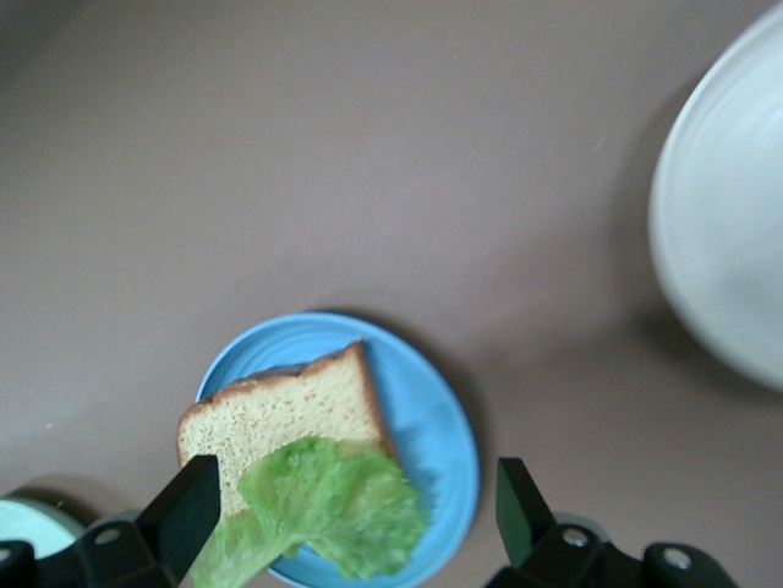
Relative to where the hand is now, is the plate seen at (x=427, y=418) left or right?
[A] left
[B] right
[B]
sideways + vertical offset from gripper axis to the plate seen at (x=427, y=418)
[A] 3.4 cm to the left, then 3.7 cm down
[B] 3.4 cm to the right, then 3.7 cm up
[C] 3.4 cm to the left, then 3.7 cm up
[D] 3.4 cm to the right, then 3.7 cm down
[D]
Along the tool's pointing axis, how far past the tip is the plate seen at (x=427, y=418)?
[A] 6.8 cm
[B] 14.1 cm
[B]
